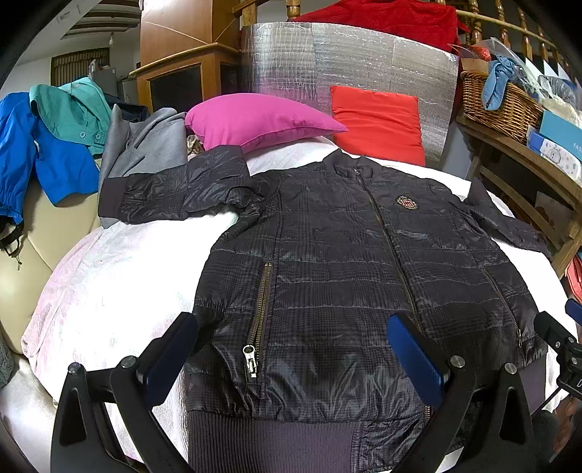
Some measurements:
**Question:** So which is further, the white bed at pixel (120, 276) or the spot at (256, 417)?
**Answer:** the white bed at pixel (120, 276)

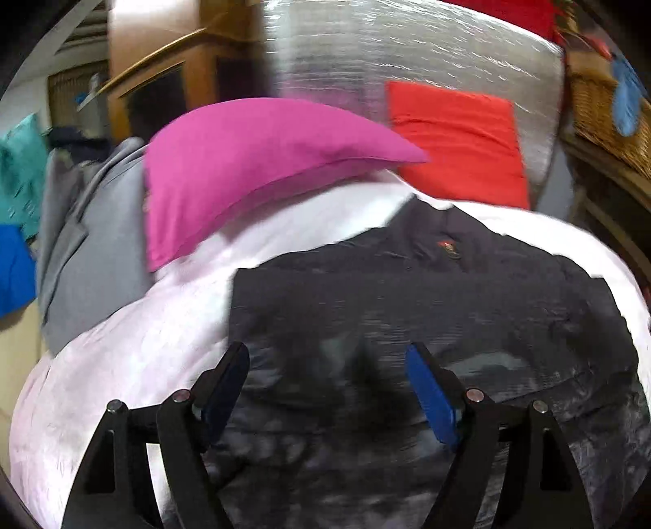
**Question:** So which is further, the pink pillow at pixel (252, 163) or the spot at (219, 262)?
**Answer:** the spot at (219, 262)

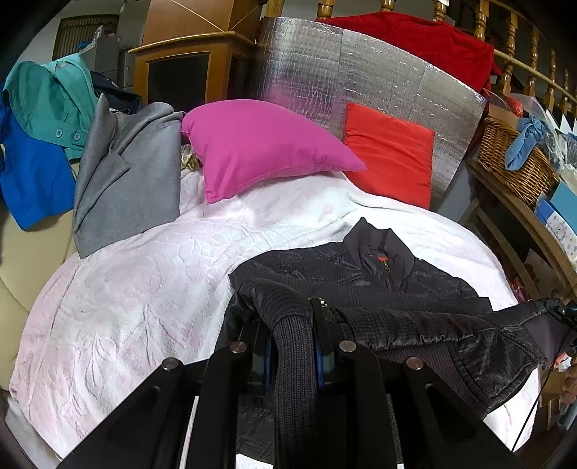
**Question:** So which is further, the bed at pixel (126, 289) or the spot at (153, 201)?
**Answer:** the spot at (153, 201)

